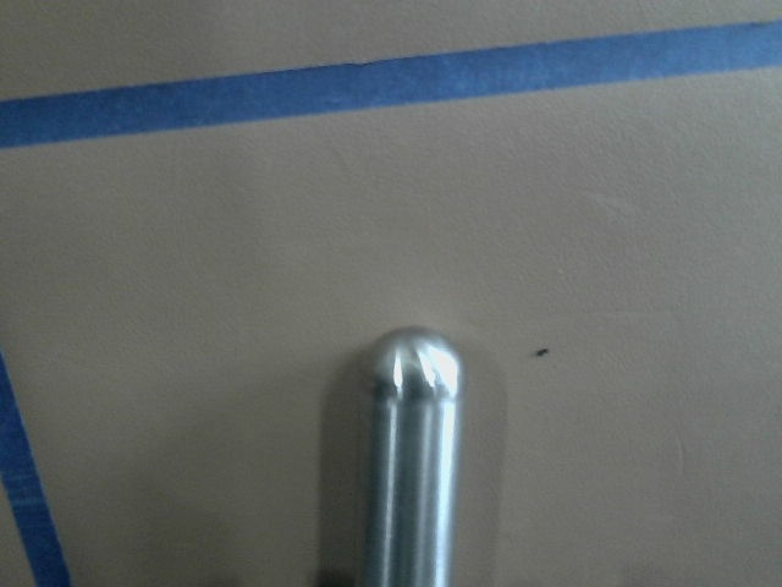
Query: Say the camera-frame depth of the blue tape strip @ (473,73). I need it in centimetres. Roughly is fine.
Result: 12 cm.
